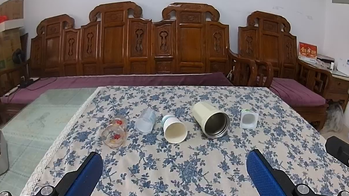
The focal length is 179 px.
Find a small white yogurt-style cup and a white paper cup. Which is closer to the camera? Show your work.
Small white yogurt-style cup: pixel (248, 118), depth: about 59.2 cm
White paper cup: pixel (174, 129), depth: about 51.9 cm
Compare the depths: 51.9 < 59.2
Closer: white paper cup
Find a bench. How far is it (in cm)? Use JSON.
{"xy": [165, 80], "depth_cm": 138.5}
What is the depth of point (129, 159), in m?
0.455
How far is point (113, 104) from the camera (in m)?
0.749
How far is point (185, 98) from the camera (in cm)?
82.6
